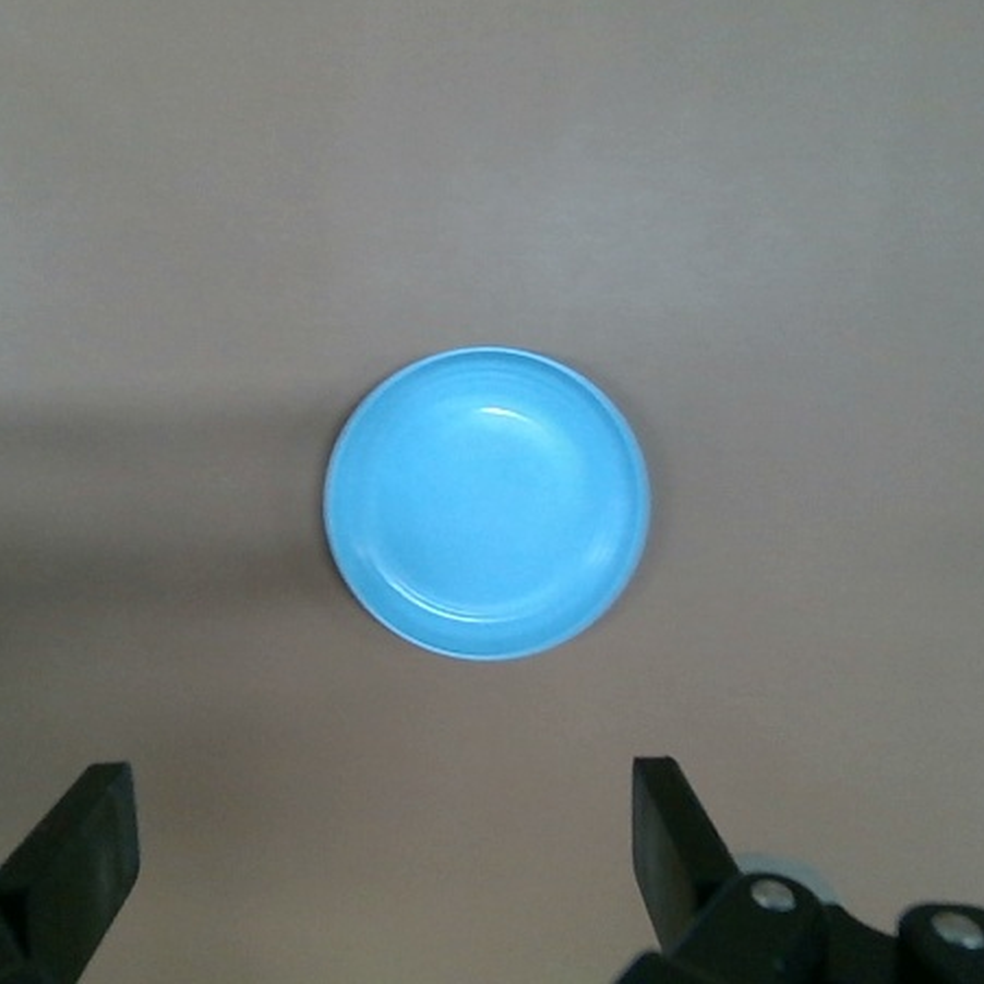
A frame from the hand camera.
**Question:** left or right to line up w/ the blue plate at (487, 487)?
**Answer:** right

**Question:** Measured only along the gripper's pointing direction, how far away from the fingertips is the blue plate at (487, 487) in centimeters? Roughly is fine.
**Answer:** 38

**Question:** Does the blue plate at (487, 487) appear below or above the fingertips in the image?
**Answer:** above

